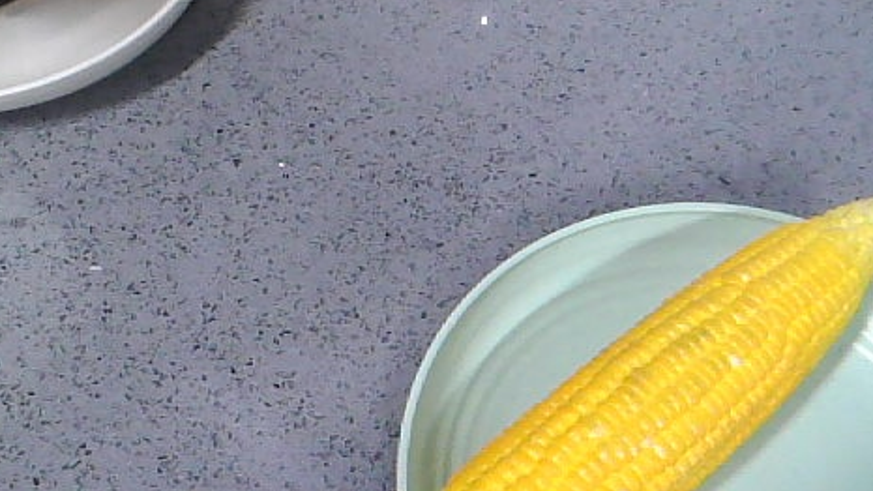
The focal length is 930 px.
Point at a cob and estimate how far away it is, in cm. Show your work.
Pixel: (645, 420)
Edge pixels: (626, 334), (731, 452)
Apparent size = √((731 - 626)² + (452 - 334)²) = 158 px
True size ≈ 4.5 cm
Distance from the camera = focal length · true size / apparent size = 930 · 4.5 / 158 = 26.5 cm
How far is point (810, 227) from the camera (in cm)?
28.7
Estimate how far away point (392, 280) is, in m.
0.339
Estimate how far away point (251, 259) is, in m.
0.345
